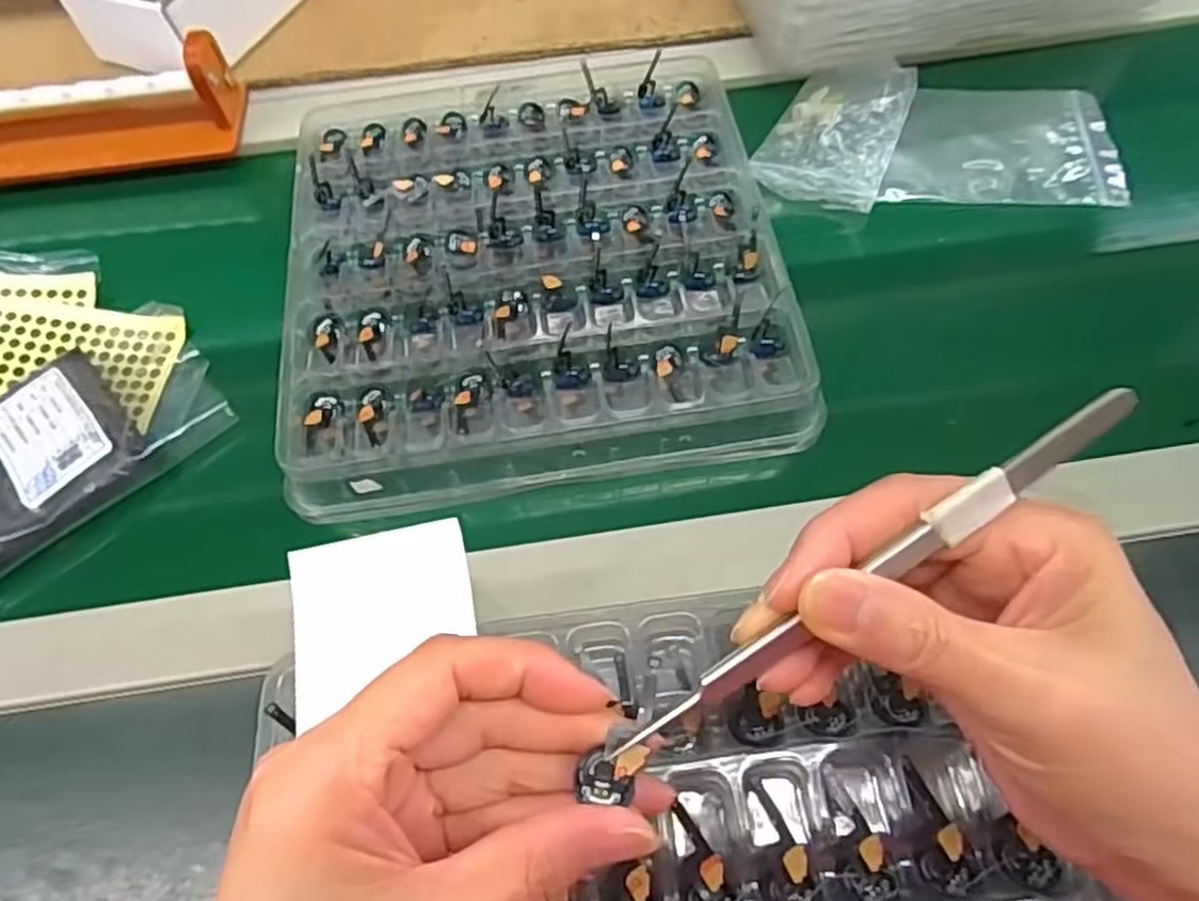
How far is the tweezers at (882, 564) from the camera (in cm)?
19.4
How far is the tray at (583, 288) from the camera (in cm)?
42.4
